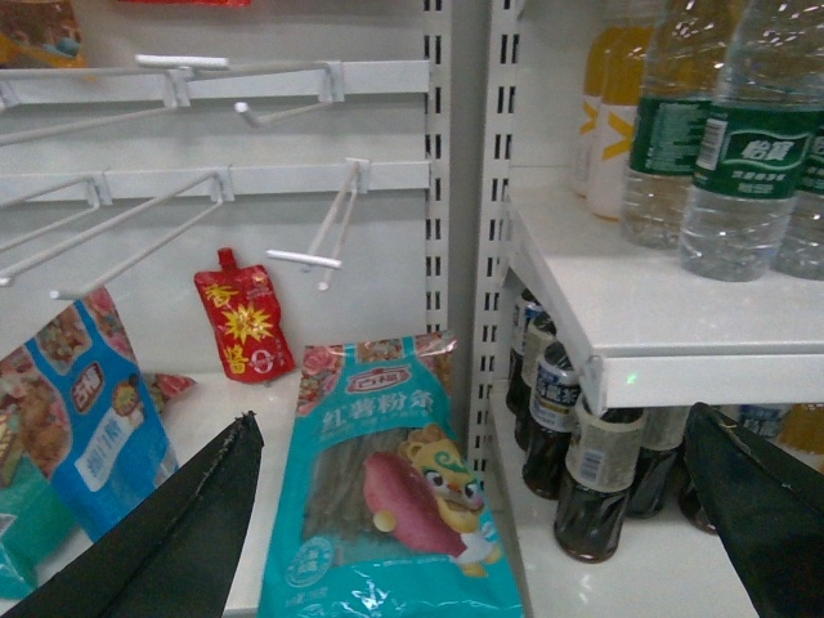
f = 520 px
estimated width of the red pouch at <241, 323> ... 89 millimetres
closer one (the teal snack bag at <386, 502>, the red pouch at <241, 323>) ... the teal snack bag
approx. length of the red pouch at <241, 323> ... 176 millimetres
